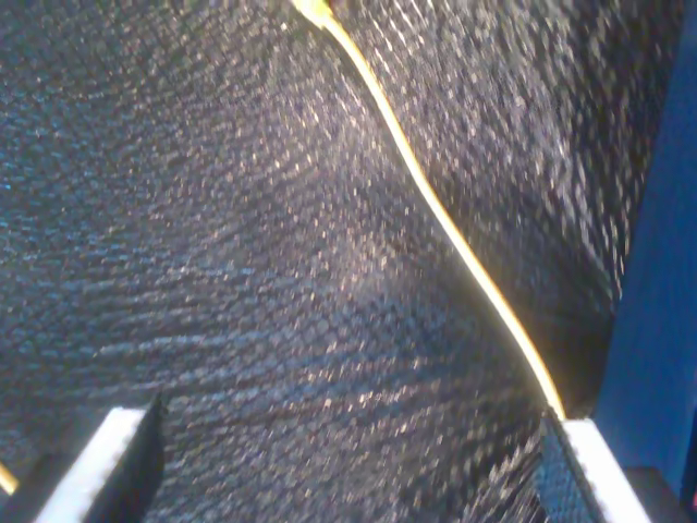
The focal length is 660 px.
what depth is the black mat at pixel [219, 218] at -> 399 millimetres
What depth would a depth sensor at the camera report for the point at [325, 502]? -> 386 millimetres
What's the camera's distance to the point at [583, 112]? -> 421 millimetres
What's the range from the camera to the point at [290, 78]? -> 407 millimetres
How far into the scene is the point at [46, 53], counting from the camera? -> 395 millimetres
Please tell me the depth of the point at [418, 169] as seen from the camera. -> 411 millimetres
